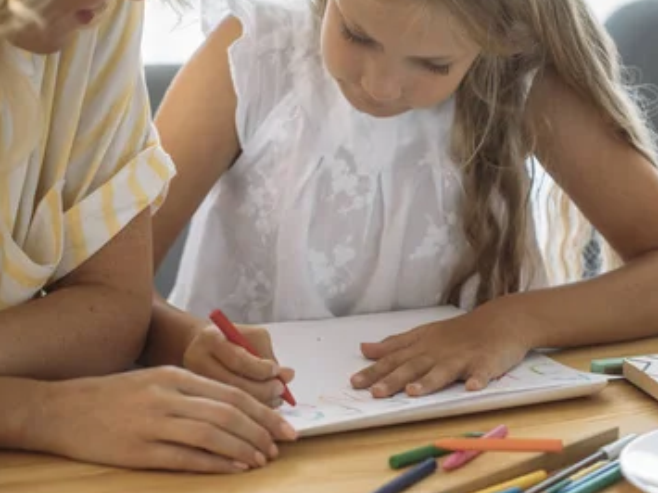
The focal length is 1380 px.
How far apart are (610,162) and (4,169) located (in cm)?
76

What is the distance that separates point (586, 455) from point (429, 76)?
47 cm

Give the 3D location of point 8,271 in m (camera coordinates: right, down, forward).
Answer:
(-0.27, 0.02, 1.18)

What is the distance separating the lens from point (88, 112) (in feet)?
4.03

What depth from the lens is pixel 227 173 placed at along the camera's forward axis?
1.63 metres

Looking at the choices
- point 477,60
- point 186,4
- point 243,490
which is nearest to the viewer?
point 243,490

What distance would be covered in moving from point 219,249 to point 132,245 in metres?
0.41

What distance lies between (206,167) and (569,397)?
0.57 m

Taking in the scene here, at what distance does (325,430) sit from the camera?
1061 mm

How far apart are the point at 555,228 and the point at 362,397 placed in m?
0.65

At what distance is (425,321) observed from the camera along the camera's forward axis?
1.38 metres

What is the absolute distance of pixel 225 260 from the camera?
5.45ft

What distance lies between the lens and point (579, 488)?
3.13 ft

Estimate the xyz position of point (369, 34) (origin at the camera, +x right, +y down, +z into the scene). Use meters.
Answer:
(0.04, -0.20, 1.32)

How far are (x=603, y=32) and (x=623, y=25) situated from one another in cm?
48

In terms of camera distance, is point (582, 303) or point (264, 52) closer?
point (582, 303)

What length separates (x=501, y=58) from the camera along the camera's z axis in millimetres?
1486

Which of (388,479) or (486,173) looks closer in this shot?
(388,479)

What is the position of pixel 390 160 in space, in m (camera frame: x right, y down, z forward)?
(0.07, -0.10, 1.62)

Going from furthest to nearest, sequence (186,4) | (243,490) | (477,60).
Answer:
(477,60) → (186,4) → (243,490)

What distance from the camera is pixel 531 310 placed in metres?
1.31

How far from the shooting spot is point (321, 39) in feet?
4.81
